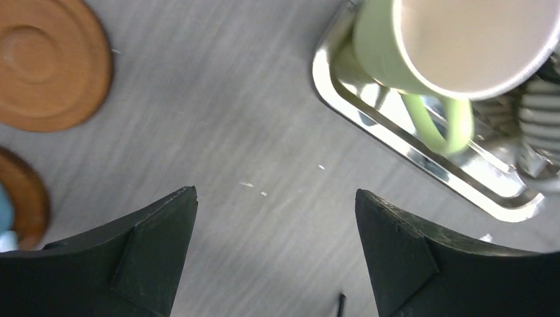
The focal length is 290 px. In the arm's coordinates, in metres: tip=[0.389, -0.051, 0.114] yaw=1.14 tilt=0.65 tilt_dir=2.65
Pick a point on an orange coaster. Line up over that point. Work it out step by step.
Orange coaster: pixel (20, 179)
Spot straight below the gripper: (271, 156)
Gap right in the picture: about -0.199 m
Gap up in the picture: about -0.014 m
Picture right, in the arm's axes = (cos(yaw), sin(yaw)) = (cos(1.14), sin(1.14)) = (0.418, 0.909)
Picture up, in the arm's axes = (-sin(yaw), cos(yaw)) = (-0.909, 0.418)
Move = gap right * picture right + gap up * picture up = -0.199 * (0.418, 0.909) + (-0.014) * (-0.909, 0.418) = (-0.070, -0.187) m
Target = tip + move = (0.389, -0.051) + (-0.070, -0.187) = (0.319, -0.238) m
Length of the move = sqrt((-0.070)^2 + (-0.187)^2) = 0.200 m
Lined up already (within 0.02 m)? 0.200 >= 0.02, so no
